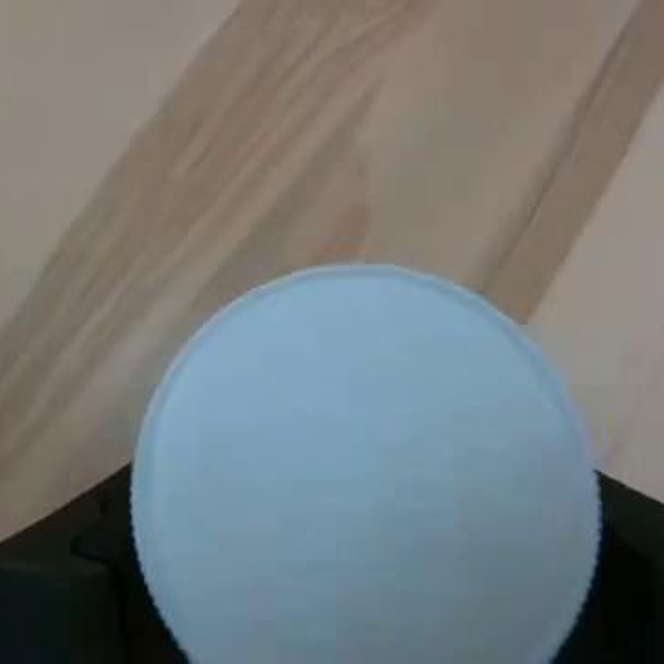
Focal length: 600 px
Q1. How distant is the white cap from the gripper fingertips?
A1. 49 millimetres

